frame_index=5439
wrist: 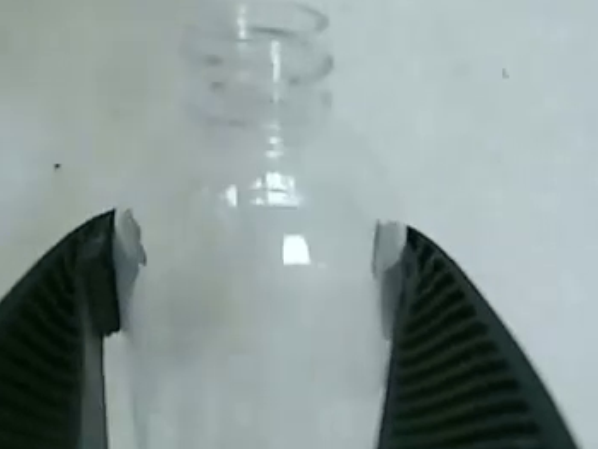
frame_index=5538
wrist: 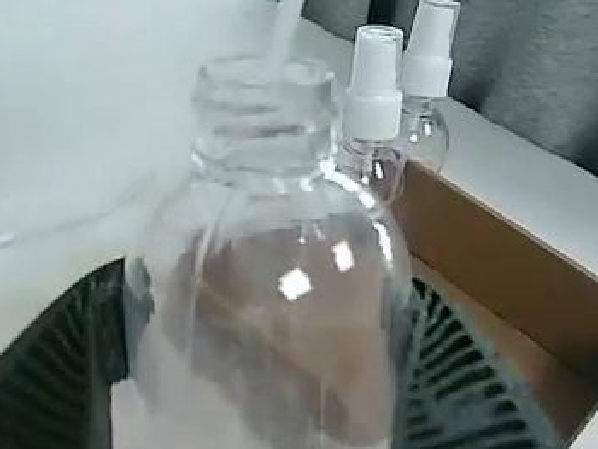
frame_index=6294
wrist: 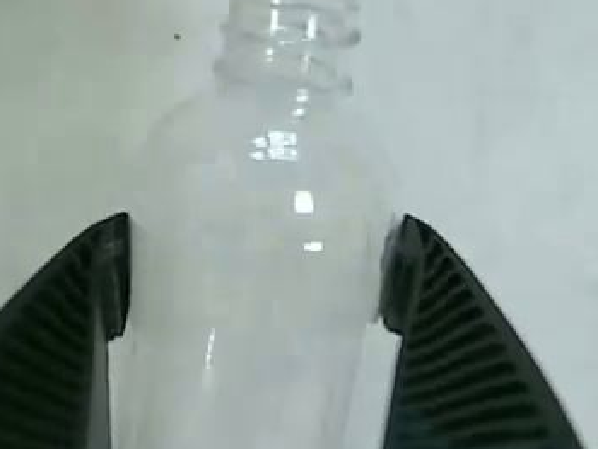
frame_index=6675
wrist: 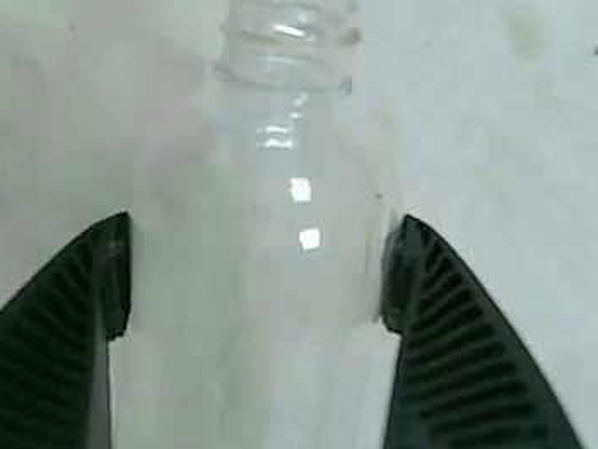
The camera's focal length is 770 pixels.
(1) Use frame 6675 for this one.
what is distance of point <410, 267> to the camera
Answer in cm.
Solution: 12.6
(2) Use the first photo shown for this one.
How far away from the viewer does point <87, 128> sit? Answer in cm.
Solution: 15.0
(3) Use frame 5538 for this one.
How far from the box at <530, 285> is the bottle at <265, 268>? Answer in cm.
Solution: 32.3
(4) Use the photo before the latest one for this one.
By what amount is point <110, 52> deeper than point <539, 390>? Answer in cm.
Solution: 8.4
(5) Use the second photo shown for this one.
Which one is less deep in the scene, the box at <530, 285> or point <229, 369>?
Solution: point <229, 369>
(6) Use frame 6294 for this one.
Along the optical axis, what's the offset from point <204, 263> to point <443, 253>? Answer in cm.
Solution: -2.7
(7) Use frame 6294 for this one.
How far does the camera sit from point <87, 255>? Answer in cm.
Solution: 12.7
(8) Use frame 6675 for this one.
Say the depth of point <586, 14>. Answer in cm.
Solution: 16.8
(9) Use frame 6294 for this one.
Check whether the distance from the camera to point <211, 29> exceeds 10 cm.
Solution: Yes
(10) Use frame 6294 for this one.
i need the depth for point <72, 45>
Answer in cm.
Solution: 18.0
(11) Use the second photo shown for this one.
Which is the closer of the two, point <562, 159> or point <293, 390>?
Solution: point <293, 390>
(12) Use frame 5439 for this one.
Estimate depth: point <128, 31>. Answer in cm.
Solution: 14.1
